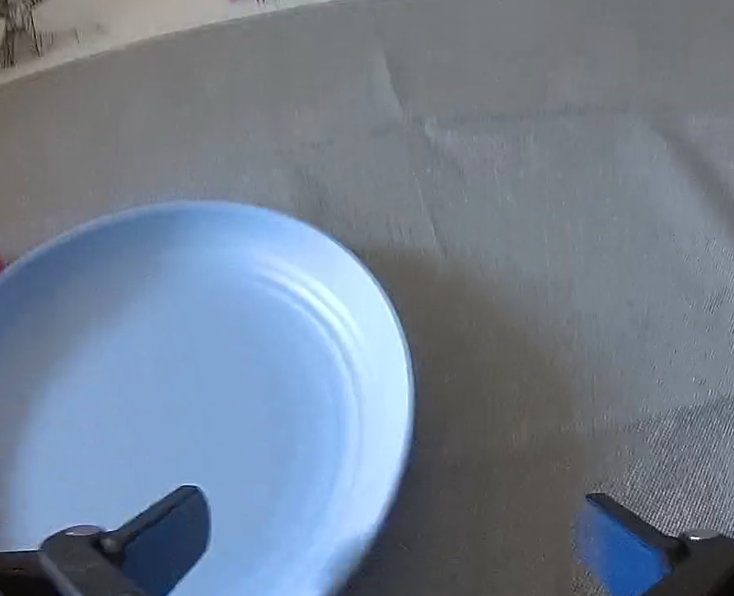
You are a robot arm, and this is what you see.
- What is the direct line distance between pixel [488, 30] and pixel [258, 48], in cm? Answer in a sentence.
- Pixel [488, 30] and pixel [258, 48] are 15.9 cm apart.
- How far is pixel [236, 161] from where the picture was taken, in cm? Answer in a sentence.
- The distance from the camera to pixel [236, 161] is 31.0 cm.
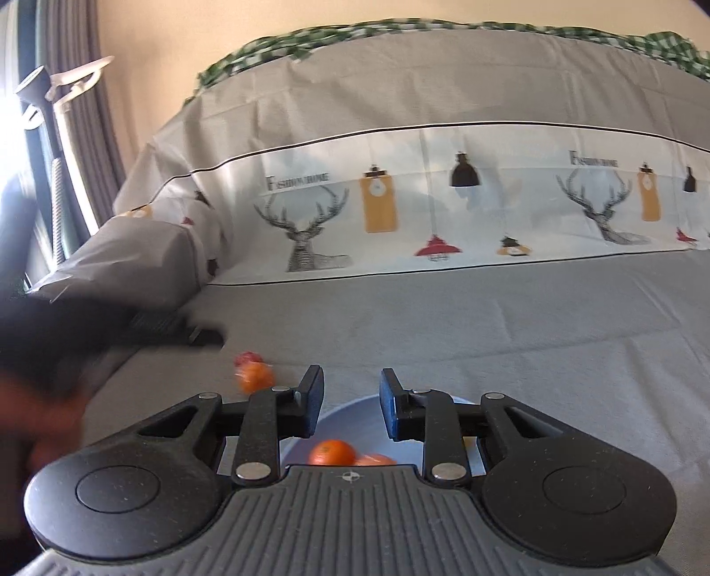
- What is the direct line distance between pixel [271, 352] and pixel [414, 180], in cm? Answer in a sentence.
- Pixel [271, 352] and pixel [414, 180] are 39.7 cm apart.
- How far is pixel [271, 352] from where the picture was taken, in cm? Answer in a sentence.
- The distance from the camera to pixel [271, 352] is 41.1 cm.
